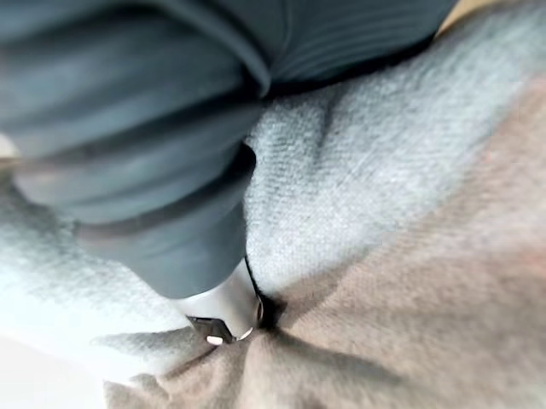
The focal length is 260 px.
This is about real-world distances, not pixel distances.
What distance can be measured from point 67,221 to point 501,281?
11.2 cm

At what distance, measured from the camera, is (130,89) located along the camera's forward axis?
0.140 ft

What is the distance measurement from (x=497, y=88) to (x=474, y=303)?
0.05 m

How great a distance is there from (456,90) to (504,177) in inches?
1.01

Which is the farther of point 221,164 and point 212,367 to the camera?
point 212,367

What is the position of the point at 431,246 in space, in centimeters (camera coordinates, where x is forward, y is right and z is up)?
(6.9, 4.4, -0.8)

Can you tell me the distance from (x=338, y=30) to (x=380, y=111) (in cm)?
2.5

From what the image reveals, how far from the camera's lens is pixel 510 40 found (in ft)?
0.20

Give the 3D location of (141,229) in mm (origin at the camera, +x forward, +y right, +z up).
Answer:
(60, -29, -3)

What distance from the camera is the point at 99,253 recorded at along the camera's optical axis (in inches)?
2.53

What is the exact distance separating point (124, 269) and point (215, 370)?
5.0 cm

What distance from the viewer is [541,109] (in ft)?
0.19

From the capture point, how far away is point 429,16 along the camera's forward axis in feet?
0.23

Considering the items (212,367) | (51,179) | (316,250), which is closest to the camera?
(51,179)

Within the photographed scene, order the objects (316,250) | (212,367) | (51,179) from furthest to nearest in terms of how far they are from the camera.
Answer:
(212,367) > (316,250) > (51,179)

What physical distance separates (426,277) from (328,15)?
7.1 centimetres

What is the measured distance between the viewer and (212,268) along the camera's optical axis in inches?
2.91

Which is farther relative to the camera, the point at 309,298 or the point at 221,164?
the point at 309,298

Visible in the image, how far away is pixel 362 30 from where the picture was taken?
0.231ft

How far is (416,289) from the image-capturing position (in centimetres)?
6.8

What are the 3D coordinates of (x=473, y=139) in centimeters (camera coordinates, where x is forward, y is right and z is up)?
(6.6, 5.3, 2.0)

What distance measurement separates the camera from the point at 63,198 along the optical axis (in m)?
0.05

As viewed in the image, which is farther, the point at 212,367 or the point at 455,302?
the point at 212,367
